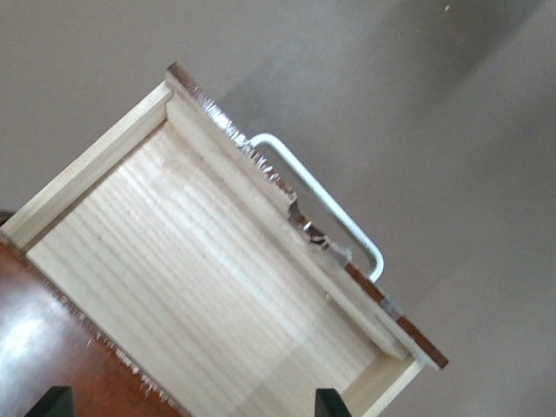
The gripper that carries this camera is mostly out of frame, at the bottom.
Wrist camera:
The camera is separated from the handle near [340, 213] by 36.4 centimetres.
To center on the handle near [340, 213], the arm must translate right.
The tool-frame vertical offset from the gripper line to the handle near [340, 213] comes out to 8.1 centimetres up.
